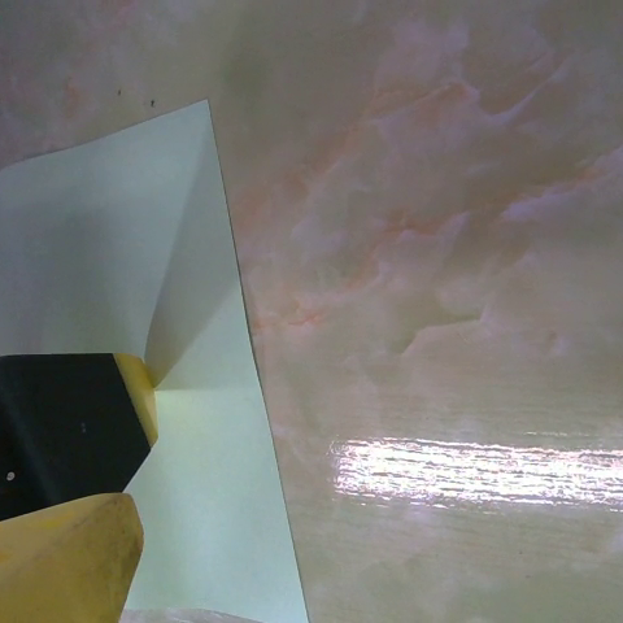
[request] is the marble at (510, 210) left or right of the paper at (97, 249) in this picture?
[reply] right
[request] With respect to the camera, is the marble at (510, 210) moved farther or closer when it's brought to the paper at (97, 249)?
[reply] farther
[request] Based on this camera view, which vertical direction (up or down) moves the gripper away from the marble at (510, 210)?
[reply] down
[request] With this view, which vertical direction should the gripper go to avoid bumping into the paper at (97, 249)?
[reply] down
